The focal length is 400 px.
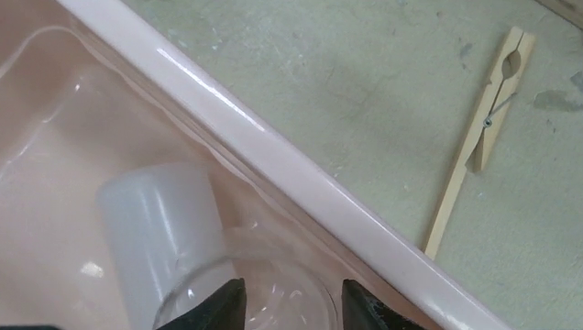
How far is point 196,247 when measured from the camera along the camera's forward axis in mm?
196

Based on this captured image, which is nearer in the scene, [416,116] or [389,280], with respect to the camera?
[389,280]

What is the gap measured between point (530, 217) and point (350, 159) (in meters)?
0.116

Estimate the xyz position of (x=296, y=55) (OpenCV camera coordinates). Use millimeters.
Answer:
(3, -69, 257)

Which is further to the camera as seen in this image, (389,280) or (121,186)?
(121,186)

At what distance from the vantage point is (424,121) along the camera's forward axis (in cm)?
24.8

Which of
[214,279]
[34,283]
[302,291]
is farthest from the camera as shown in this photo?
[34,283]

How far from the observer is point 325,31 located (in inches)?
10.15

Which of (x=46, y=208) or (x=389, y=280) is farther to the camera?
(x=46, y=208)

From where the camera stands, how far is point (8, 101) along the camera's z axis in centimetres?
24.3

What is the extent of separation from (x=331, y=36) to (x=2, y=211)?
9.31 inches

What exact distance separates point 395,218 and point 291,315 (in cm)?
8.5

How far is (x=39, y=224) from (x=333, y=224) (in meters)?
0.225

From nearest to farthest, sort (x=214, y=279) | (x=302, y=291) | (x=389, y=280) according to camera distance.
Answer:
1. (x=389, y=280)
2. (x=214, y=279)
3. (x=302, y=291)

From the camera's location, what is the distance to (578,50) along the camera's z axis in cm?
24.9

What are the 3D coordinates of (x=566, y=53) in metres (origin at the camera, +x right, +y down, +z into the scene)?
(0.173, -0.070, 0.249)

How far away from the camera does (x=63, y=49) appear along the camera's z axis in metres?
0.248

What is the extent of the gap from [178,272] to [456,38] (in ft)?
0.710

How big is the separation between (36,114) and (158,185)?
123mm

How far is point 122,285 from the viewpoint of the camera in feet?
0.655

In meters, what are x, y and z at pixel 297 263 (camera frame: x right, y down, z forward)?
(0.003, 0.057, 0.228)

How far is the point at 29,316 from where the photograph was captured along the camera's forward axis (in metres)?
0.243

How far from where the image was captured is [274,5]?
26.1 centimetres
